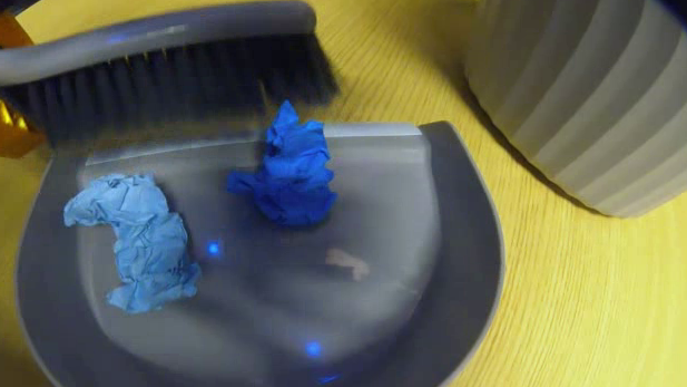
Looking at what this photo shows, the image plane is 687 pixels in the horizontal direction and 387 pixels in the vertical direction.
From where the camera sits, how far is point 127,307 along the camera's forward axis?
0.123m

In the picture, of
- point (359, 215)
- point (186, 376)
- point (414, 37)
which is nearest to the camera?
point (186, 376)

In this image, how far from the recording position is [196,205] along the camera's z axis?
0.153 meters

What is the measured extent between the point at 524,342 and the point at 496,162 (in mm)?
105

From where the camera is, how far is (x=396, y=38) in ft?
0.799

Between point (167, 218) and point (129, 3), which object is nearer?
point (167, 218)

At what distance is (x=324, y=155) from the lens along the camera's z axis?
0.530 feet

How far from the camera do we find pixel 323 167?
16.0cm

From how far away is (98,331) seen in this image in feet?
0.377

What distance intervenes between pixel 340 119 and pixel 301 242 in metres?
0.082

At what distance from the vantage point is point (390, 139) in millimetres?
173

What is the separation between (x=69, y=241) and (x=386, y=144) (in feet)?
0.535

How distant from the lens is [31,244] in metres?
0.109

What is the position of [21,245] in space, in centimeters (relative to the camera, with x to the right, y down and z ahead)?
(-13.3, 1.8, 10.3)

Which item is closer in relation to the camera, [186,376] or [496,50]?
[186,376]

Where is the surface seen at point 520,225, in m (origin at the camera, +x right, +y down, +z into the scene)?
(0.092, 0.013, 0.167)

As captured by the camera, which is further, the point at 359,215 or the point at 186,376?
the point at 359,215

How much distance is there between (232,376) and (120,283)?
0.069m

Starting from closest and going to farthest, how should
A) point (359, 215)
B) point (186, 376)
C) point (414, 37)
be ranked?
point (186, 376) → point (359, 215) → point (414, 37)

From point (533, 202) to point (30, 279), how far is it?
247mm

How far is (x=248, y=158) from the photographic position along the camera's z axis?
16.4 centimetres

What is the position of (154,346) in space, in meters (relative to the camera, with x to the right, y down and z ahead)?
(-0.077, 0.071, 0.120)

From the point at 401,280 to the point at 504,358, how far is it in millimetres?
63
